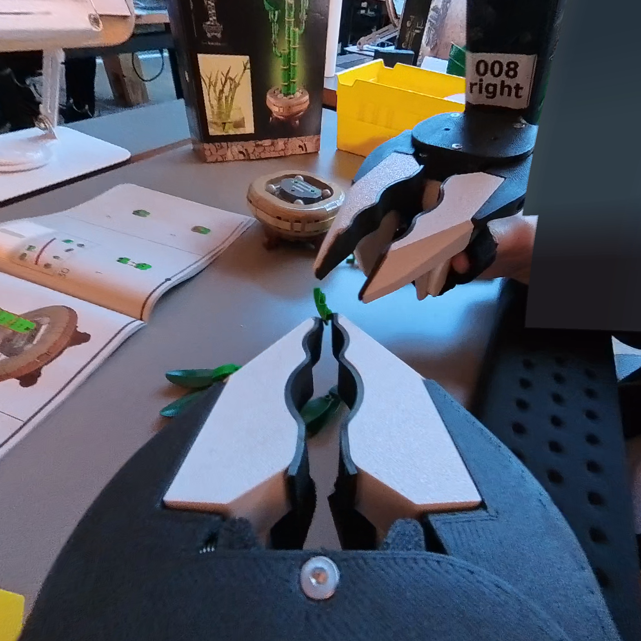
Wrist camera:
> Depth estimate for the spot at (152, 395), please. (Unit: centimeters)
22.4cm
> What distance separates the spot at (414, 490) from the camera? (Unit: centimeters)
6.3cm
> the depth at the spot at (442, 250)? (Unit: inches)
6.2in
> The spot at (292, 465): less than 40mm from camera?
nope
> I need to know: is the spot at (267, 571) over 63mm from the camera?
nope
